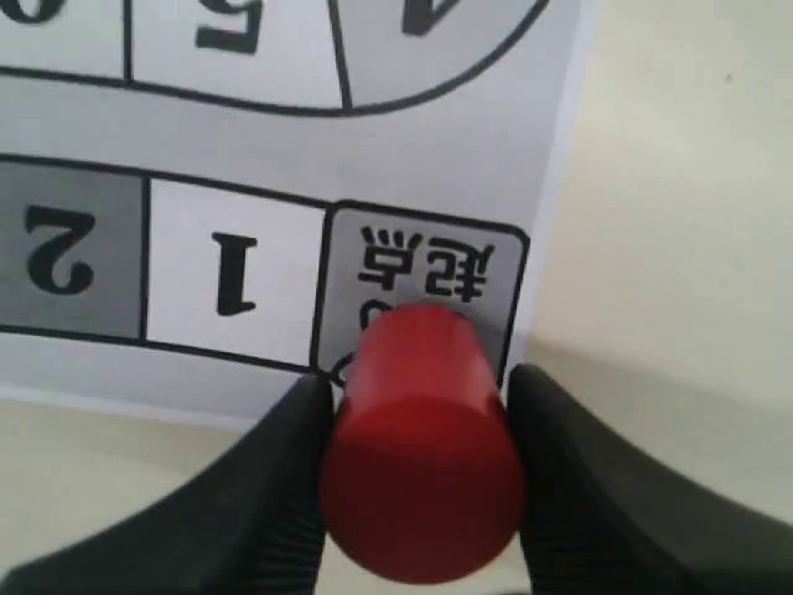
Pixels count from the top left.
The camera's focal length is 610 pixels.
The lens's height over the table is 15cm.
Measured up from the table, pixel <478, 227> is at 0cm.
